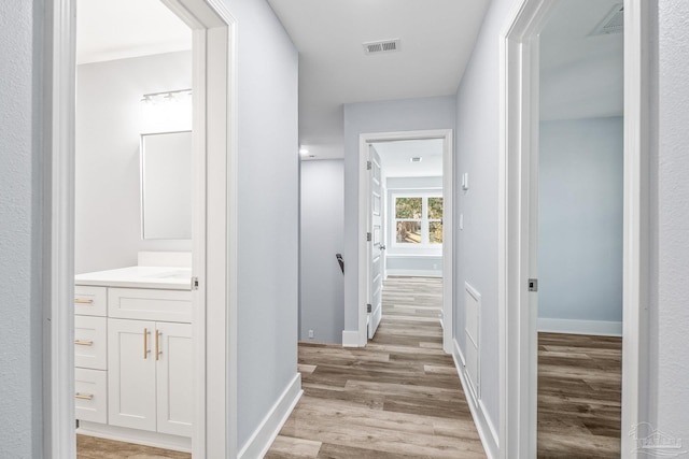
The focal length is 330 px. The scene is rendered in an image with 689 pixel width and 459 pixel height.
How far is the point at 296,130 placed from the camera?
7.64ft

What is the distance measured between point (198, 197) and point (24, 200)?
765mm

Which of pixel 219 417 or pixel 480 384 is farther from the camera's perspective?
pixel 480 384

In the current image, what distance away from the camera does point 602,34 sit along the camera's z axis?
6.98 feet

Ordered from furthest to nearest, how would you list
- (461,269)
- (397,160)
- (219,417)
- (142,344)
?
1. (397,160)
2. (461,269)
3. (142,344)
4. (219,417)

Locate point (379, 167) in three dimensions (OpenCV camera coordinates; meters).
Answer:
(0.43, -0.77, 4.02)

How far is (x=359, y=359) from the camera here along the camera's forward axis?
116 inches

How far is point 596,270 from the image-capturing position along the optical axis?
379 cm

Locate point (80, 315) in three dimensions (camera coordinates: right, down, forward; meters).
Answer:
(-1.48, 0.48, 1.83)

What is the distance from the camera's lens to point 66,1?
0.72 meters

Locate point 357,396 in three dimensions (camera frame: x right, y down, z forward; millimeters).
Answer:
(95, 1184, 2314)

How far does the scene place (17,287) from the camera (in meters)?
0.65

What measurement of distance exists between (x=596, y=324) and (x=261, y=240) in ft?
13.4

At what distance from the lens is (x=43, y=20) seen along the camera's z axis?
2.26 ft

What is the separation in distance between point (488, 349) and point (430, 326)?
2.36 m

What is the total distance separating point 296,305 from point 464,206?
5.08ft

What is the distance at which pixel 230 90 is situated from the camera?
1413 millimetres

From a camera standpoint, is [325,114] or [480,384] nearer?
[480,384]

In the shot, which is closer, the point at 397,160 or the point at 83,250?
the point at 83,250

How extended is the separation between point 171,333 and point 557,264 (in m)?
4.03

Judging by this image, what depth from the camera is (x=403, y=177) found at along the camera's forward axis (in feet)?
27.5

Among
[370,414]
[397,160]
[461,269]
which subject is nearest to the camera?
[370,414]

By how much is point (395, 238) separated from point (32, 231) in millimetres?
8173
